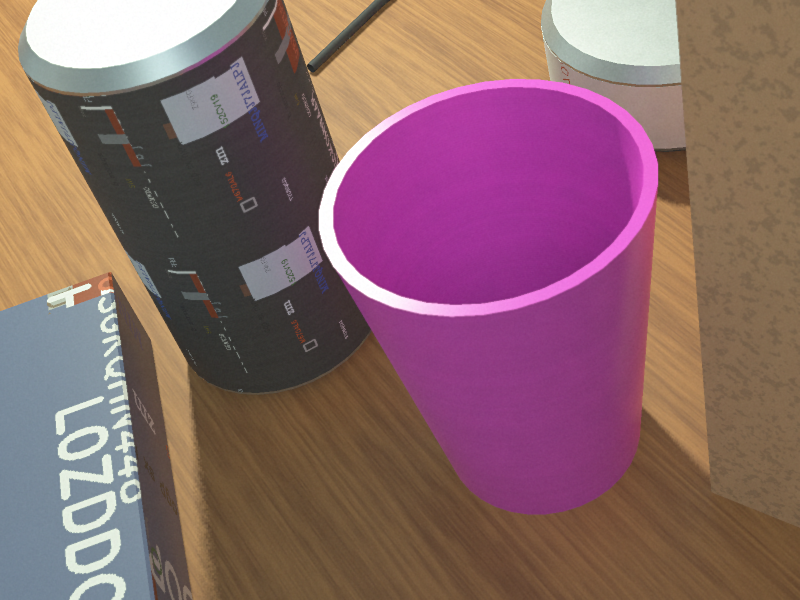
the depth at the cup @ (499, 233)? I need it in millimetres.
313 mm
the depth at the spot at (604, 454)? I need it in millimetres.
296 mm
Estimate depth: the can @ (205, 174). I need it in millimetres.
294 mm
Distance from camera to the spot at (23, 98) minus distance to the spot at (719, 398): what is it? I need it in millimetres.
231 mm
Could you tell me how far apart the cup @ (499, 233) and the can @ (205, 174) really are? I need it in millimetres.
77 mm
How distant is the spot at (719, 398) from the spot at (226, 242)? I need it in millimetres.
129 mm
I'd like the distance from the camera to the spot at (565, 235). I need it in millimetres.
308 mm
